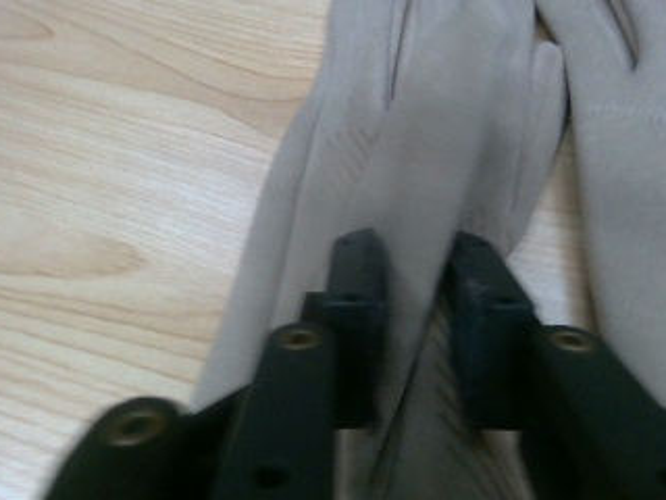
1. closer one? the spot at (63,451) / the spot at (479,257)
Comparing the spot at (63,451) with the spot at (479,257), the nearer to the camera is the spot at (479,257).
2. Which is closer to where the photo was taken from, the spot at (263,248) or the spot at (26,253)?
Between the spot at (263,248) and the spot at (26,253), the lens is nearest to the spot at (263,248).
3. In the actual world, the spot at (369,294) is how far from the spot at (263,248) (cm)?
The 3D distance between the spot at (369,294) and the spot at (263,248) comes to 3.7 centimetres.
4. Tell me how far into the scene the spot at (369,294) sits, measured from the camera. In cm, please.
The estimated depth of the spot at (369,294) from the camera is 7.4 centimetres.
5. How far away from the viewer does the spot at (11,338) sit (cm)?
The spot at (11,338) lies at roughly 12.0 centimetres from the camera.
6. I want to know how far the spot at (652,407) is from the camera. In cm, please.
In camera coordinates, the spot at (652,407) has a depth of 5.3 centimetres.
